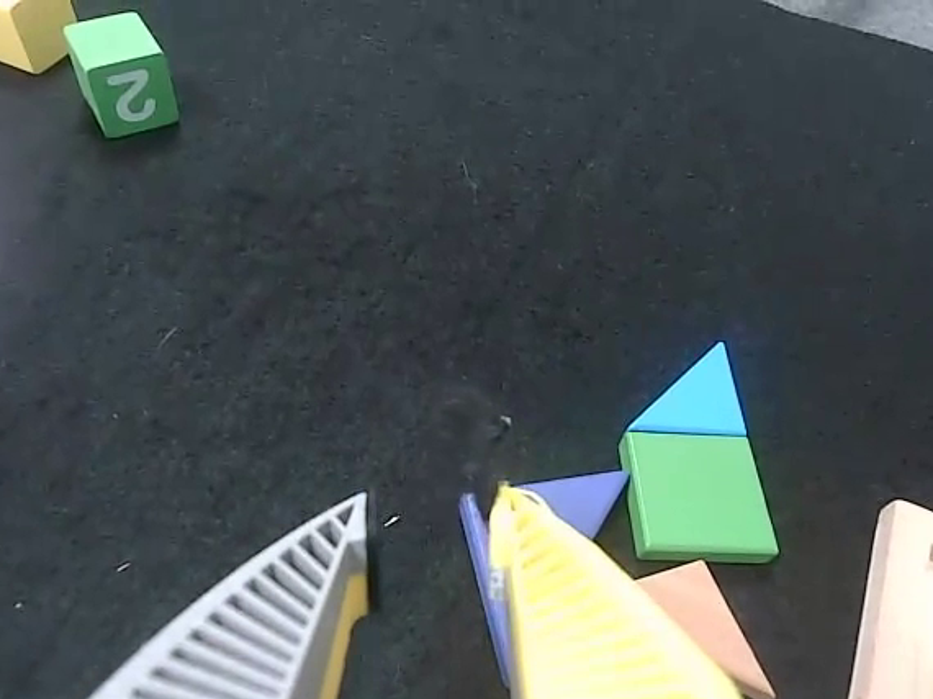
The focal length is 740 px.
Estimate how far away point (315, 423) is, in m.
0.21
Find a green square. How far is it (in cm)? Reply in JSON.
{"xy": [699, 496], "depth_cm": 19.3}
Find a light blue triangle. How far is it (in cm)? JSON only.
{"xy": [696, 403], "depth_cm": 20.9}
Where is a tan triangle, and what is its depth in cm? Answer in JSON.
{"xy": [709, 622], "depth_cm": 17.5}
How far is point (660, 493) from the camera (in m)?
0.19
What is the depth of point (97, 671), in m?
0.17
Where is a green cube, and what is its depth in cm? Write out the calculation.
Position in the image: (123, 74)
Edges: (80, 85), (166, 62)
Span in the image = sqrt((166 - 80)^2 + (85 - 62)^2) = 89 px
Physical span: about 3.0 cm
Depth = focal length * physical span / span in the image = 740 * 3.0 / 89 = 24.9 cm
